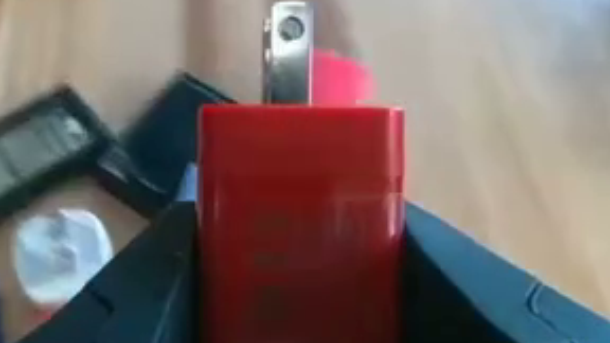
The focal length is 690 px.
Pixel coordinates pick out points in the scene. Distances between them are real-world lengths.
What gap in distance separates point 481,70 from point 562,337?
0.313m

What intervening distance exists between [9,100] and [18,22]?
0.047 metres

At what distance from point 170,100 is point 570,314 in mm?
238

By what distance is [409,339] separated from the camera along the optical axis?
8.8 centimetres

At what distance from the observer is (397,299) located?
0.090 meters

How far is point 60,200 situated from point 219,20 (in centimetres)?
12.6

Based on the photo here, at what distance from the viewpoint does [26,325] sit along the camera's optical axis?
9.61 inches

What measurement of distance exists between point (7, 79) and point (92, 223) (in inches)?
4.07

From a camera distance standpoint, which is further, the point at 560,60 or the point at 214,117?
the point at 560,60

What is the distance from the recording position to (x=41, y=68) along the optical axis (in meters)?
0.300

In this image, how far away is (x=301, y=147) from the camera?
0.090 meters

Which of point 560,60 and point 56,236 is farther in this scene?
point 560,60

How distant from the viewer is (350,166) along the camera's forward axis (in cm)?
9.0

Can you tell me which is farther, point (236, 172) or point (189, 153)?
point (189, 153)

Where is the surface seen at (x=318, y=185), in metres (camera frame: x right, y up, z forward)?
(0.002, -0.002, 0.089)

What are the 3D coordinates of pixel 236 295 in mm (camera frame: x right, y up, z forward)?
(-9, -16, 88)

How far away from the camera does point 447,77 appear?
357mm

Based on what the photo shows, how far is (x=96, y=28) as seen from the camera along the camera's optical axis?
12.58 inches

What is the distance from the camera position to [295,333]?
8.9 centimetres

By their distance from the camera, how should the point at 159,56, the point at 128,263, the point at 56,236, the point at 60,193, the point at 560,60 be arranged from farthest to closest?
the point at 560,60 → the point at 159,56 → the point at 60,193 → the point at 56,236 → the point at 128,263

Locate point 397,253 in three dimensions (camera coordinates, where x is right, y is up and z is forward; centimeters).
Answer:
(1.1, -1.0, 9.0)

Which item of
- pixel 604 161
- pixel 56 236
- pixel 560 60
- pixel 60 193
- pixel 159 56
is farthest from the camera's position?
pixel 560 60

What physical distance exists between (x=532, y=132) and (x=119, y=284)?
1.007ft
